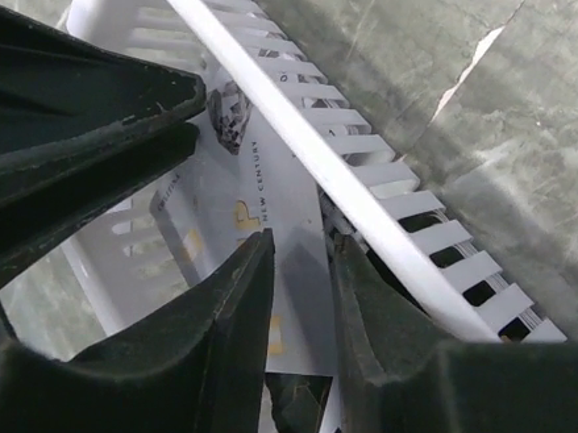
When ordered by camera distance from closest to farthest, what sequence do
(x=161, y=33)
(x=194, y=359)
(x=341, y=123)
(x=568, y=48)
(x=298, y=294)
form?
1. (x=194, y=359)
2. (x=568, y=48)
3. (x=341, y=123)
4. (x=298, y=294)
5. (x=161, y=33)

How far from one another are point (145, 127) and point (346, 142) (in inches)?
2.25

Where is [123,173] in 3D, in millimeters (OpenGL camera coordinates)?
(-48, 13, -167)

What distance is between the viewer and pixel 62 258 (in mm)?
299

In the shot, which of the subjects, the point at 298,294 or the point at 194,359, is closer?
the point at 194,359

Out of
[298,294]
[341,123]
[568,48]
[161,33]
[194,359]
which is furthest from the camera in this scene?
[161,33]

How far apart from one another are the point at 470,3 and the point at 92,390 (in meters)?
0.12

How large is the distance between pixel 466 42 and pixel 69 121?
0.324 ft

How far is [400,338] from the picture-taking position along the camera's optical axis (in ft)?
0.26

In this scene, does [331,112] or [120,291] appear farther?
[120,291]

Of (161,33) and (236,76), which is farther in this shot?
(161,33)

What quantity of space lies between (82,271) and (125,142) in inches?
2.27

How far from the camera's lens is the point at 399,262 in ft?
0.35

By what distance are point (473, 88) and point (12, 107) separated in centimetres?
11.1

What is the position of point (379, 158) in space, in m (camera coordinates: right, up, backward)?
(0.022, 0.014, -0.137)

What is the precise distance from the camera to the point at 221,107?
171mm

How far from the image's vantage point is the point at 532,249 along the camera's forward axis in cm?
12.7

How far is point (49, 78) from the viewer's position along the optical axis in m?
0.15

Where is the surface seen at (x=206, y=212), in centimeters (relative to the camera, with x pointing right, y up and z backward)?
(-2.6, 0.2, -18.7)

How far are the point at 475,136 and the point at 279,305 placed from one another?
72mm

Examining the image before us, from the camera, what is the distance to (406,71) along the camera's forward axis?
0.14m

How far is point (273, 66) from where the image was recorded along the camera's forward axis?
137 mm

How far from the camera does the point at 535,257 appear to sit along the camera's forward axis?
126 mm
